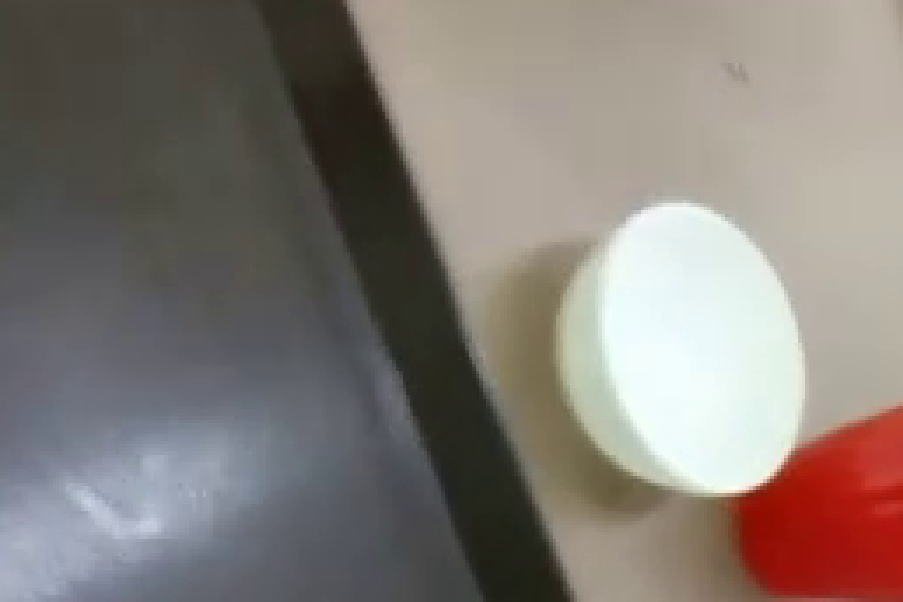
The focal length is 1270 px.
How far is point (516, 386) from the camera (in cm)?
46.8
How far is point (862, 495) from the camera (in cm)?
48.9
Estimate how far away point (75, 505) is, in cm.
33.4
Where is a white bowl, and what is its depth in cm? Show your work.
Position in the image: (677, 327)
Opposite edges: (680, 204), (680, 491)
Size in pixels = 491 - 204 = 287 px
Physical size ≈ 11.0 cm
Depth = focal length · physical size / size in pixels = 1270 · 11.0 / 287 = 48.7 cm
